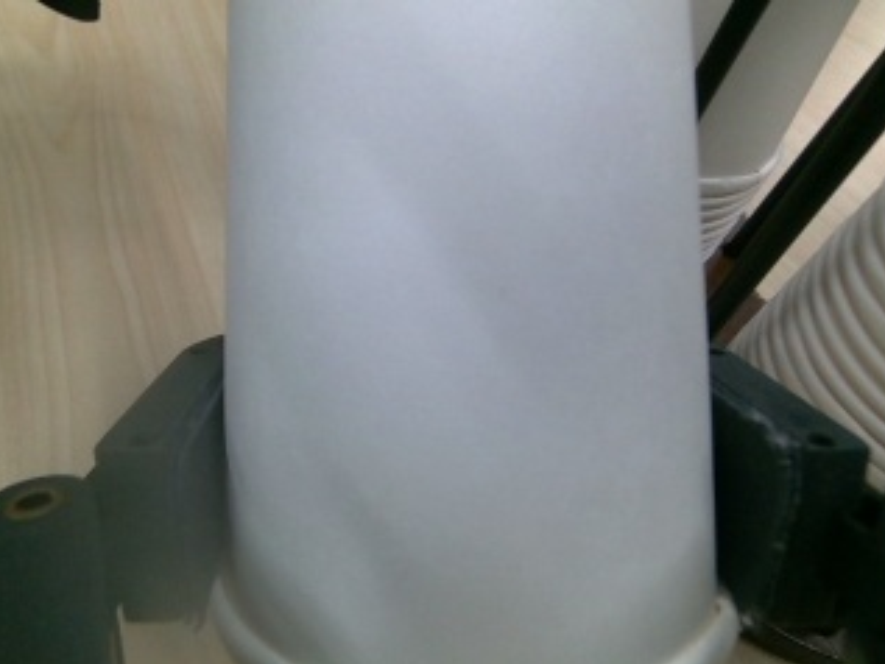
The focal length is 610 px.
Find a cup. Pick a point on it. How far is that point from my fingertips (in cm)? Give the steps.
Where the fingertips would meet: at (443, 369), depth ≈ 11.2 cm
Cup: at (462, 336), depth ≈ 6.1 cm
Ahead = object depth − fingertip depth = 6.1 − 11.2 = -5.1 cm
Right of the fingertips ≈ -0.2 cm
Down from the fingertips ≈ -0.6 cm
Distance = √(ahead² + right² + down²) = √((-5.1)² + (-0.2)² + (-0.6)²) = 5.1 cm
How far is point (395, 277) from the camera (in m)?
0.061
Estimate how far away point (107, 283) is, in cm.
19.8
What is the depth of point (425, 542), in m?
0.062
